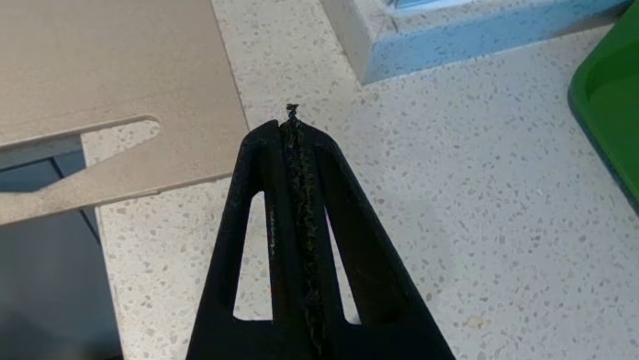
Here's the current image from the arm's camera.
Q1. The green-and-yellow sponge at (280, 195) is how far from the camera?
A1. Not in frame.

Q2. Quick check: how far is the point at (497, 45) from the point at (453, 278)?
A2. 15.1 cm.

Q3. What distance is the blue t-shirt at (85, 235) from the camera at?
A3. Blue t-shirt not visible.

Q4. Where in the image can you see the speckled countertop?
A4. (468, 242)

